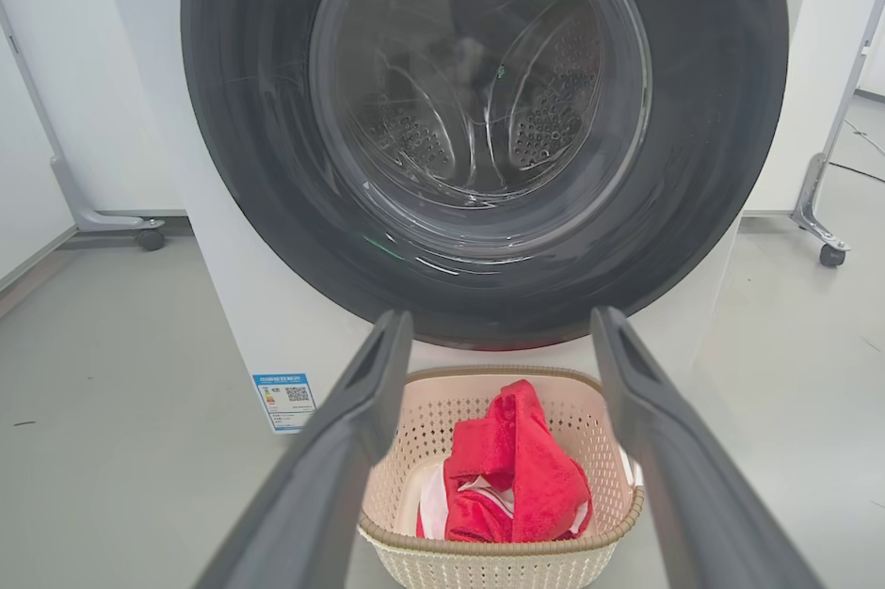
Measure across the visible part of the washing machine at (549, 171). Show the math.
Real span ≈ 49.3 cm
Opposite edges: (174, 171), (759, 171)
Span in pixels = 759 − 174 = 585 px
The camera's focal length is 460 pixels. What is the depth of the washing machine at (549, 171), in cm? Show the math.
Distance from the camera = focal length × real span ÷ span in pixels = 460 × 49.3 ÷ 585 = 38.8 cm
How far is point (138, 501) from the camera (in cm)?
51.3
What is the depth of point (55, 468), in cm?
53.9
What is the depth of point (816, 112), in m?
1.008
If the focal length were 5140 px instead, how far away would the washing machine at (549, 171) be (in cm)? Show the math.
Distance from the camera = focal length × real span ÷ span in pixels = 5140 × 49.3 ÷ 585 = 433.2 cm
